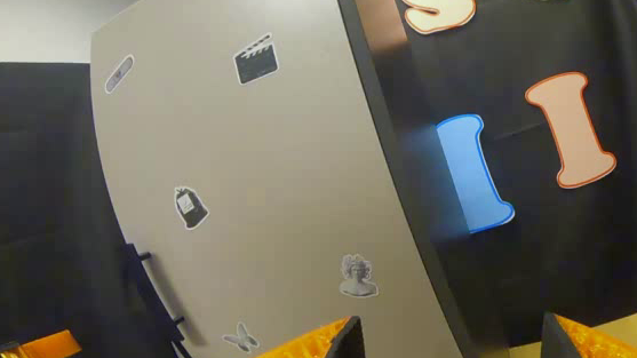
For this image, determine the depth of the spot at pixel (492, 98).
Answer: about 69.7 centimetres
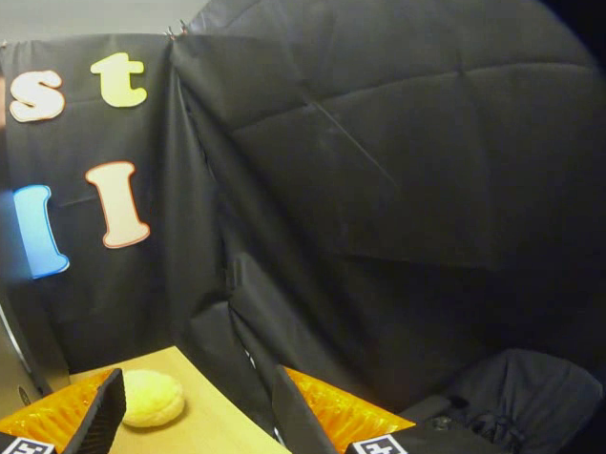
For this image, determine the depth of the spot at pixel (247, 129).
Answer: about 67.7 centimetres
